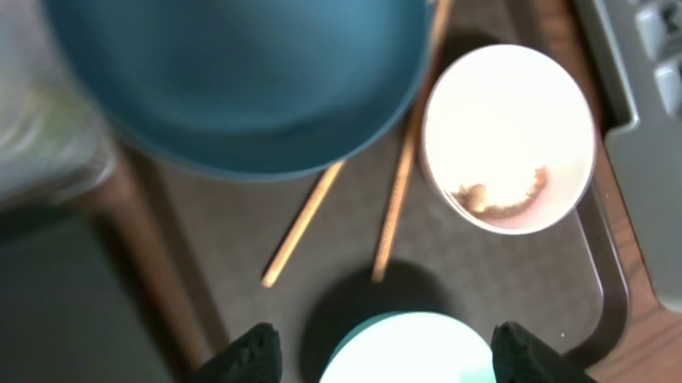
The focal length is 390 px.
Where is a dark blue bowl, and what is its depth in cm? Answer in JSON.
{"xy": [250, 81], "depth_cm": 24.8}
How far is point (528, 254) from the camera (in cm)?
29.9
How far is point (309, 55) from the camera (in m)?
0.257
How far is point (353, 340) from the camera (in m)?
0.217
